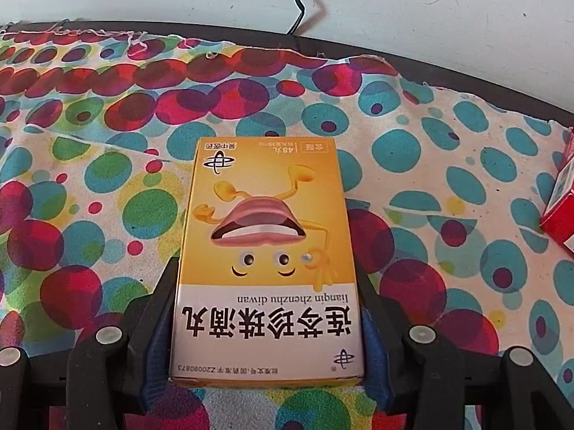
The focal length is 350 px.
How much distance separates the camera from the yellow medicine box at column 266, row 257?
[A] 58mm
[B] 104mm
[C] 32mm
B

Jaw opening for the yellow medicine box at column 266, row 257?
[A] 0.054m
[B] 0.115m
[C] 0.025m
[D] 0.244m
A

